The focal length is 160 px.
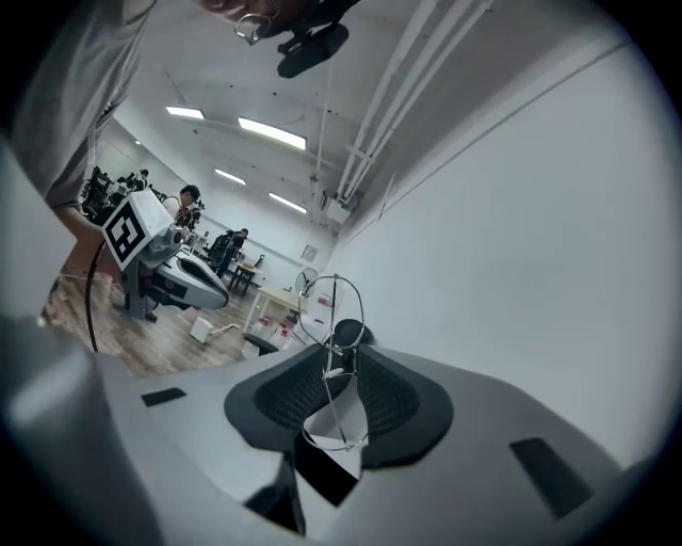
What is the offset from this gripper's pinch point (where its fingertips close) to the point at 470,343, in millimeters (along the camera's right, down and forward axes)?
(307, 120, 196)

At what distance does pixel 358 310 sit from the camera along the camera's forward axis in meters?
1.09

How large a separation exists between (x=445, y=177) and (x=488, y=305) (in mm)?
714

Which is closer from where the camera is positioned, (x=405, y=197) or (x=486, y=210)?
(x=486, y=210)

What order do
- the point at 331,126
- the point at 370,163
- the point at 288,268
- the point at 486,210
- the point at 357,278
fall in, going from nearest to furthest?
1. the point at 486,210
2. the point at 357,278
3. the point at 370,163
4. the point at 331,126
5. the point at 288,268

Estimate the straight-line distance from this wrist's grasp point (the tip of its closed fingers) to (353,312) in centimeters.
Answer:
109.1

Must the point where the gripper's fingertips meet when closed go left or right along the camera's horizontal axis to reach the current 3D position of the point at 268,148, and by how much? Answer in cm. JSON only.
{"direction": "left", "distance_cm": 173.5}

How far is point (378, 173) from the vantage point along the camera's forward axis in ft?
8.87

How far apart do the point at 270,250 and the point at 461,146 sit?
5.46 metres

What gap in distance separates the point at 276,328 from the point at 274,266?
3.63m

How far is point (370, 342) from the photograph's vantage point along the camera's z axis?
75.2 cm

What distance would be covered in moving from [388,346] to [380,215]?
4.455 feet

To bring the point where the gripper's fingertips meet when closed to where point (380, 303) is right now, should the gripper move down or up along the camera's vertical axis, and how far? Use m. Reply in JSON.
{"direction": "down", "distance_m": 0.123}

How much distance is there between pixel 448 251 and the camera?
515 mm

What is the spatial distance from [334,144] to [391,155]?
1051 mm

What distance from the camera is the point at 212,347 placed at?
1.56 meters

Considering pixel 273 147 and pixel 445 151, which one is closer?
pixel 445 151

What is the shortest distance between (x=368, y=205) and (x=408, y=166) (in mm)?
1227

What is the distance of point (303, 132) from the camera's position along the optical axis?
2430 mm

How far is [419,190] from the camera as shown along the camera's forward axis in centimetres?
96.5

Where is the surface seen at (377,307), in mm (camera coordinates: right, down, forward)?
(189, 201, 849)

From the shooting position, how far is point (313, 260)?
5.28 m

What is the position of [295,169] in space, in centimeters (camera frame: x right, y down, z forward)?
(-114.7, -247.0, 345.8)

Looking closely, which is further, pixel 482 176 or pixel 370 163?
pixel 370 163

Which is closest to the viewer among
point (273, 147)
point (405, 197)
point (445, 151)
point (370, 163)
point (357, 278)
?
point (445, 151)

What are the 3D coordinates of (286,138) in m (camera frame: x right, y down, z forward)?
(-0.830, -1.938, 1.892)

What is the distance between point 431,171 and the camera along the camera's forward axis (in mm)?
867
